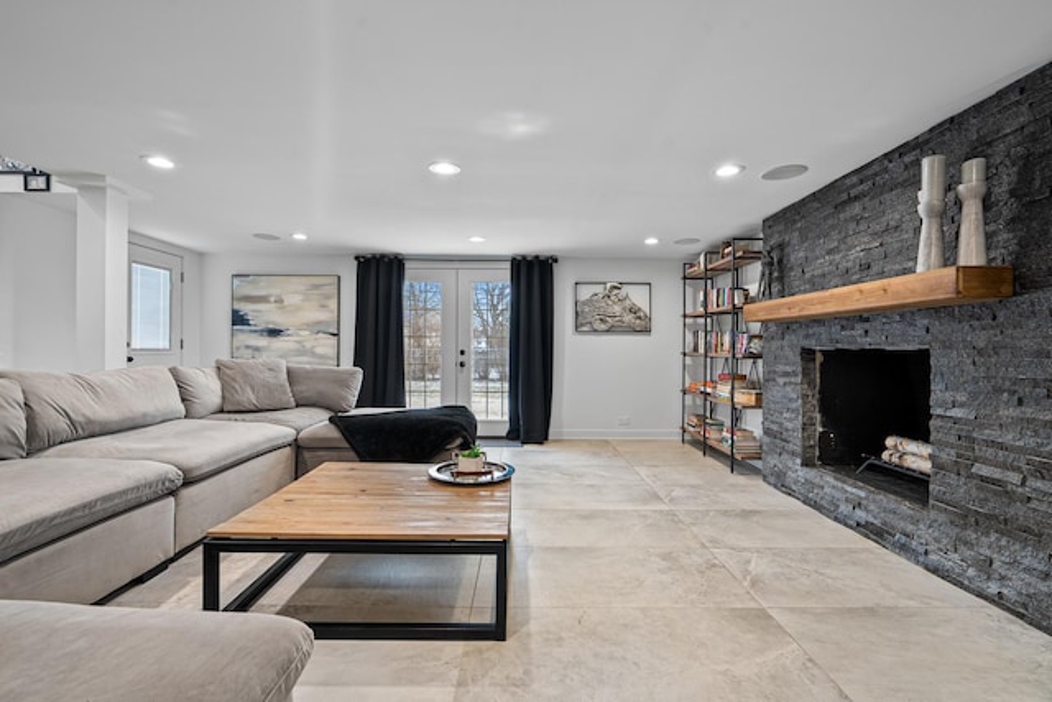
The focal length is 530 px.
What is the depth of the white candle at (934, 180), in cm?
230.3
